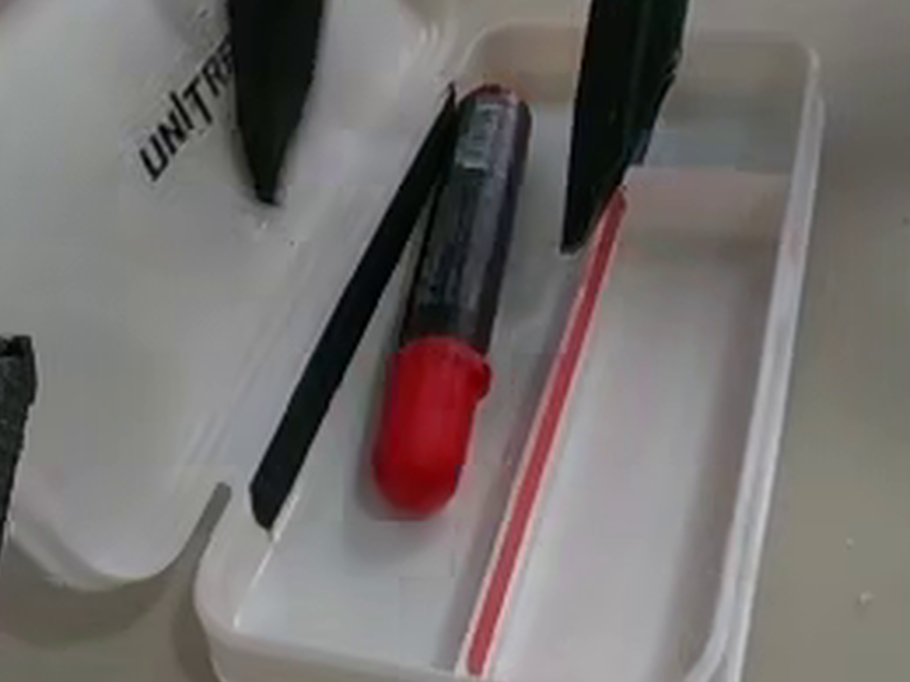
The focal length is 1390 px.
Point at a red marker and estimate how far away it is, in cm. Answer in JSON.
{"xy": [442, 302], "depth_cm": 26.5}
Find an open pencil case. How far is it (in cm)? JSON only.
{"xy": [680, 617], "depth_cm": 22.2}
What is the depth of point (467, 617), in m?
0.229
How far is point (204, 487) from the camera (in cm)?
25.0
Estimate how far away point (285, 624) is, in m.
0.231
